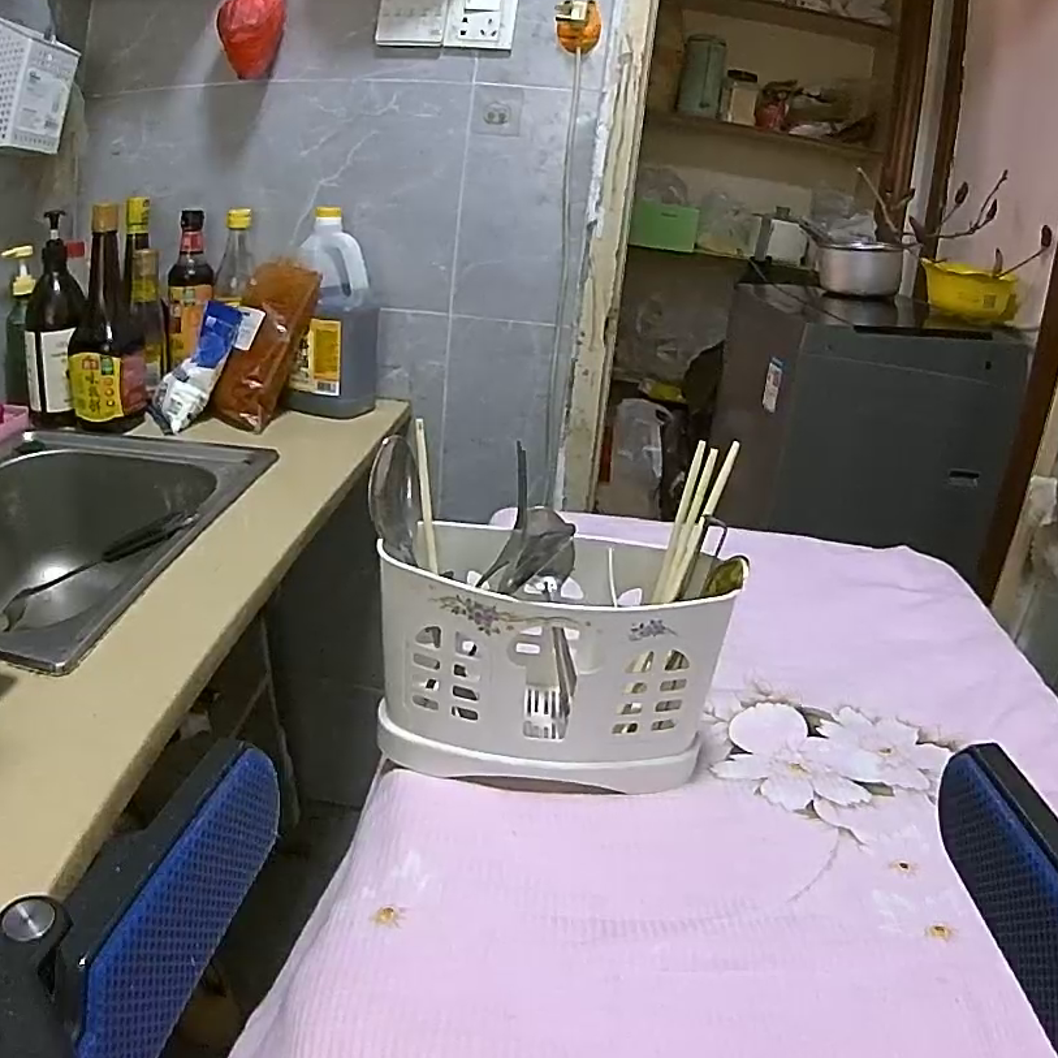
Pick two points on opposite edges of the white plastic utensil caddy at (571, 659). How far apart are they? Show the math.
Real span: about 17.6 cm
Edge pixels: (384, 644), (713, 671)
Span in the image = sqrt((713 - 384)^2 + (671 - 644)^2) = 330 px
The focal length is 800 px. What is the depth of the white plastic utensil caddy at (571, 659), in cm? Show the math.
Distance = focal length * real span / span in the image = 800 * 17.6 / 330 = 42.7 cm
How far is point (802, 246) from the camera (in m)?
2.122
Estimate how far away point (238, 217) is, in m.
0.889
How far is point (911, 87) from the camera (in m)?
1.895
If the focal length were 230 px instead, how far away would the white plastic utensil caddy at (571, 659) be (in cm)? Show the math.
Distance = focal length * real span / span in the image = 230 * 17.6 / 330 = 12.3 cm
